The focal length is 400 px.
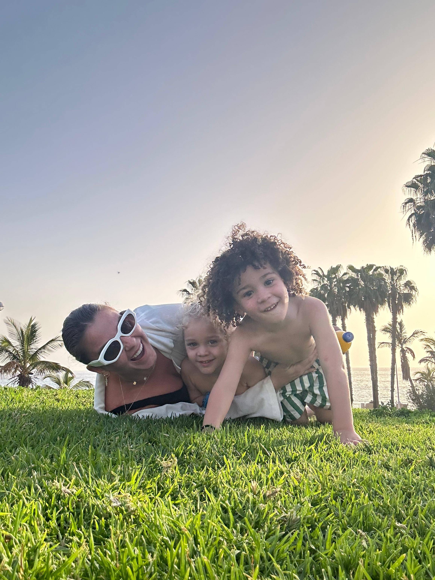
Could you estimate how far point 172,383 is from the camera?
173 inches

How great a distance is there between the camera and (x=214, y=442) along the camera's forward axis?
252 centimetres

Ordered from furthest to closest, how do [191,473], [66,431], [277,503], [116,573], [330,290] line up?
[330,290], [66,431], [191,473], [277,503], [116,573]

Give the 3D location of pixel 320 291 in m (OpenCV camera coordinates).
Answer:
(9.10, 0.11, 35.00)

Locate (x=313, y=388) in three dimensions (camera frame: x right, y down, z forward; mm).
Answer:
(1037, 1066, 4285)

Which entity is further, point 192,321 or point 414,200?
point 414,200

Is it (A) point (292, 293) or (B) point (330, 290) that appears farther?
(B) point (330, 290)

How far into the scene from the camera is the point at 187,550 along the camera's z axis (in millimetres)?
1112

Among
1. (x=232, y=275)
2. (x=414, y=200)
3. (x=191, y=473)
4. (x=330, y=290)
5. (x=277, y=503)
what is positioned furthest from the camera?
(x=330, y=290)

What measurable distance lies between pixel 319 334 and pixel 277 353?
0.51m

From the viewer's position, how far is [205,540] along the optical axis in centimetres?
122

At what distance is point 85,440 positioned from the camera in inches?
96.4

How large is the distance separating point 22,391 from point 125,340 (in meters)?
3.52

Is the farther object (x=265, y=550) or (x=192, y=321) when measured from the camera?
(x=192, y=321)

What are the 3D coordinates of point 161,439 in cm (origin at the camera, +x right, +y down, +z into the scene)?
(-35, 93, 247)

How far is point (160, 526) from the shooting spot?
50.1 inches

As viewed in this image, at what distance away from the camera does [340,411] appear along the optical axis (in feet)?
10.9

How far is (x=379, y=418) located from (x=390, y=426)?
3.31m

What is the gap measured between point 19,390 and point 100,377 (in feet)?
8.91

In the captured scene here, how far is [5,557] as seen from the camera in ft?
3.38

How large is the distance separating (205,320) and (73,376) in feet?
80.8

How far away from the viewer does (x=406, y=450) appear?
2.79 metres

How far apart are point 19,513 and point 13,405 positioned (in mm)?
3506
